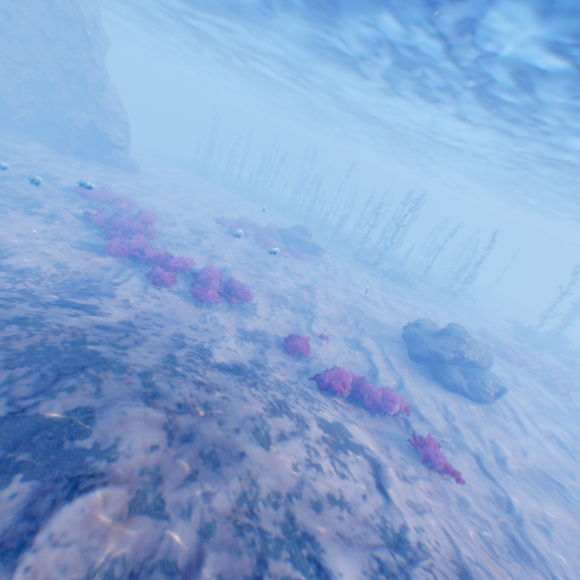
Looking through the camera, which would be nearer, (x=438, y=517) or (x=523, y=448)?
(x=438, y=517)

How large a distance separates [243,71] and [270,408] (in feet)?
132

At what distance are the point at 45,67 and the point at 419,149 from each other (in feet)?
117

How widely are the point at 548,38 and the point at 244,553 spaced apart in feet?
53.3

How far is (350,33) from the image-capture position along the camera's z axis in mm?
16056

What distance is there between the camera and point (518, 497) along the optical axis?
847 centimetres

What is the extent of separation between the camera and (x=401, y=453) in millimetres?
7980

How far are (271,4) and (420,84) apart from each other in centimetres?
938

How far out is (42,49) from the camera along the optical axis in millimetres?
23094

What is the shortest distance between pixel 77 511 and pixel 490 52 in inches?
721

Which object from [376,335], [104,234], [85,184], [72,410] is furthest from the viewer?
[376,335]

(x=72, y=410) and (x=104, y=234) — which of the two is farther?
(x=104, y=234)

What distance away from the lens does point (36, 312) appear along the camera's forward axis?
6557 millimetres

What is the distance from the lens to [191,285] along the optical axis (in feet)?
41.9

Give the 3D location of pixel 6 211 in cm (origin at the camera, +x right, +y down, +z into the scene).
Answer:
(-1149, -318, 1254)

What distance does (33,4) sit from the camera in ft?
71.8

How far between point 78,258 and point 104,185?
39.1ft

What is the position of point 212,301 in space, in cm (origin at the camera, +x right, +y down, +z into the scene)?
(-315, 46, 1251)

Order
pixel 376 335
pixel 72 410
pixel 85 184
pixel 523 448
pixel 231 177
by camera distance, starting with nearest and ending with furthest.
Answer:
pixel 72 410 < pixel 523 448 < pixel 85 184 < pixel 376 335 < pixel 231 177

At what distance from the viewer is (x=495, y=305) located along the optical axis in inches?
1567

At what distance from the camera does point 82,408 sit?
171 inches

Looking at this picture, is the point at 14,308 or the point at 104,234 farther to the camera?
the point at 104,234

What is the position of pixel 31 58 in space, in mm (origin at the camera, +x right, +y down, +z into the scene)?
(-18865, -16866, 22781)
